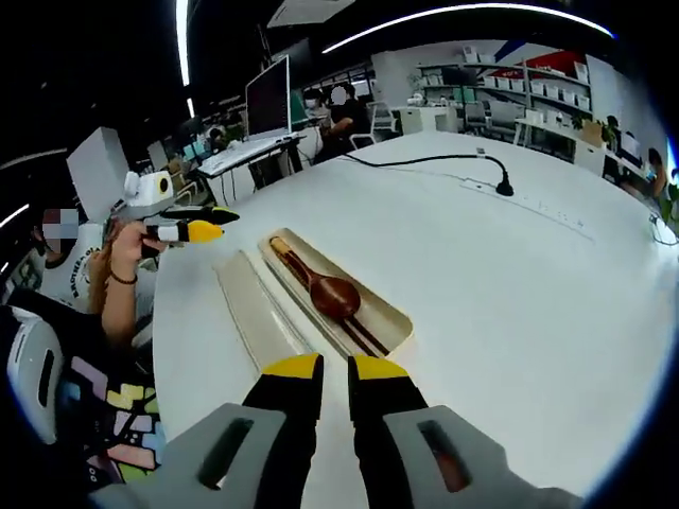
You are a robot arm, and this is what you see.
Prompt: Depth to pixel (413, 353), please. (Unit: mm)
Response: 159 millimeters

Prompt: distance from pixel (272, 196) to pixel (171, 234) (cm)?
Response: 30.3 centimeters

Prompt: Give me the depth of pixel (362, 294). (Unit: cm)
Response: 20.4 centimeters

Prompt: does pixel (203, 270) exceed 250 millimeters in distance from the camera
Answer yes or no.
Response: yes

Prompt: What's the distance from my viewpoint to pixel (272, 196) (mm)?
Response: 511 millimeters

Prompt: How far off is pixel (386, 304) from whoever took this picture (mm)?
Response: 178 millimeters

